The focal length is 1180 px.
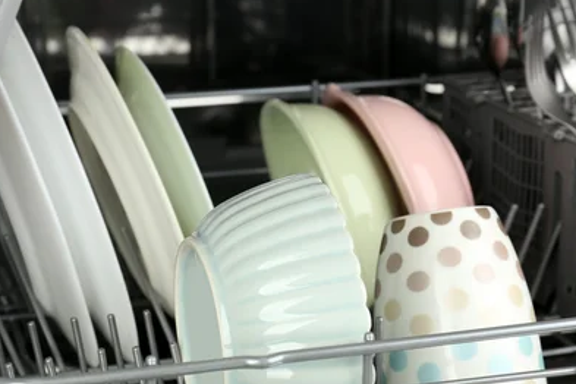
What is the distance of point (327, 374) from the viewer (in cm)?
55

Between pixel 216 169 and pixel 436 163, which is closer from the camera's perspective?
pixel 436 163

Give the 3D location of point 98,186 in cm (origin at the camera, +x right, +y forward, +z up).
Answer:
(-14, 85, 0)

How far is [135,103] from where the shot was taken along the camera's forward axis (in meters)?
0.78

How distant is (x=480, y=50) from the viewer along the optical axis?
925 millimetres

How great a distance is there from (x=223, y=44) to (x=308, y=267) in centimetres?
56

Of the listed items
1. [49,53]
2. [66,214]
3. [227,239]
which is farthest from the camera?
[49,53]

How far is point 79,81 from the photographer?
75 centimetres

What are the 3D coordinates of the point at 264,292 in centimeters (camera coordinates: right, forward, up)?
(-1, 55, -5)

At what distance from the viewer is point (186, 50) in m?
1.09

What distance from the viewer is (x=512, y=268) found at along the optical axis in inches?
25.1

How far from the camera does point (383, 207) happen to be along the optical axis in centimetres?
78

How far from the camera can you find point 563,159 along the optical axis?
0.79m

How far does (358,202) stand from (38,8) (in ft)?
1.35

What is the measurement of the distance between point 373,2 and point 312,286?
59 cm

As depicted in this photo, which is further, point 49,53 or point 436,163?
point 49,53

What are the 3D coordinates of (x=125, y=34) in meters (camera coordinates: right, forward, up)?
(-0.15, 1.07, 0.14)

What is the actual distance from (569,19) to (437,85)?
0.23 m

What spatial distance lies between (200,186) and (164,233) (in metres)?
0.04

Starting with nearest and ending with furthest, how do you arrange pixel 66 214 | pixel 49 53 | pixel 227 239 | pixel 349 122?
pixel 227 239
pixel 66 214
pixel 349 122
pixel 49 53

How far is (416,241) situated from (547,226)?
227 millimetres

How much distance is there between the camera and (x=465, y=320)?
618mm

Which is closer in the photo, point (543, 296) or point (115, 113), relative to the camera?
point (115, 113)
